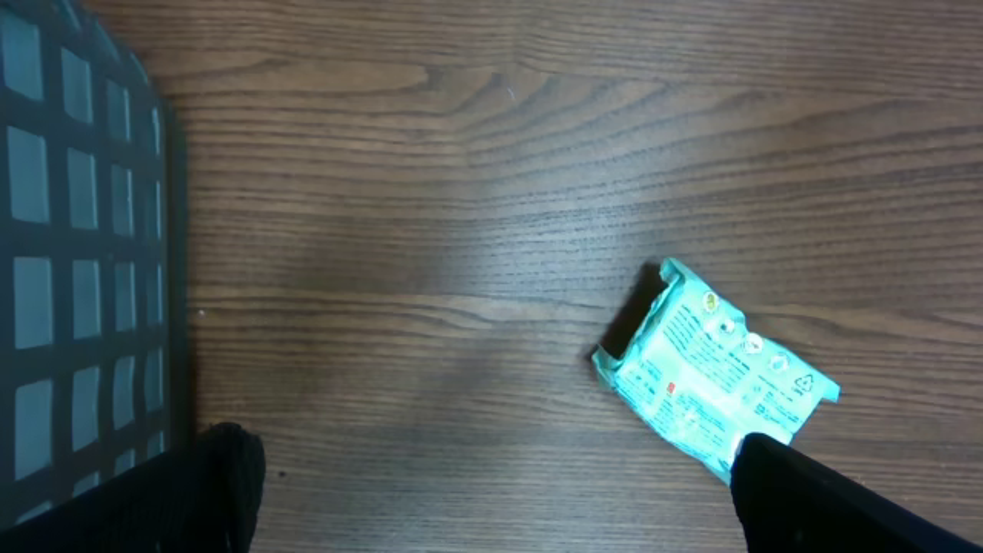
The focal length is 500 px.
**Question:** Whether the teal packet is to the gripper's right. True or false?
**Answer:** True

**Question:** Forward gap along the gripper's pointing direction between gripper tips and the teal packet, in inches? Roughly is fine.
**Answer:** About 5 inches

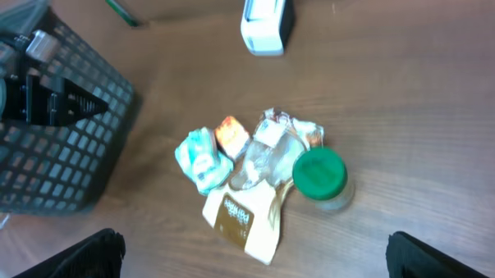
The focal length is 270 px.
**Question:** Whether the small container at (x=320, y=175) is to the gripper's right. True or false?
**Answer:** True

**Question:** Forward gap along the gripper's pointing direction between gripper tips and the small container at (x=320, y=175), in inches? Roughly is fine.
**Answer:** About 8 inches

